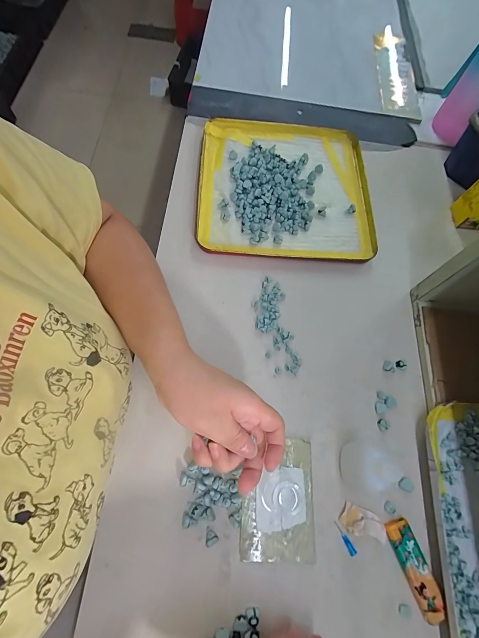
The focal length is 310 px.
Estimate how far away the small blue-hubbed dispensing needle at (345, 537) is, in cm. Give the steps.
Endpoints: (335, 521), (354, 556)
Physical span ≈ 3.7 cm
Apparent span = sqrt((354 - 335)^2 + (556 - 521)^2) = 40 px
Distance from the camera = focal length * physical span / apparent span = 310 * 3.7 / 40 = 28.7 cm
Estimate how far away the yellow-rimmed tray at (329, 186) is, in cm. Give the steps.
Endpoints: (196, 199), (370, 199)
Physical span ≈ 25.0 cm
Apparent span = 370 - 196 = 174 px
Distance from the camera = focal length * physical span / apparent span = 310 * 25.0 / 174 = 44.5 cm
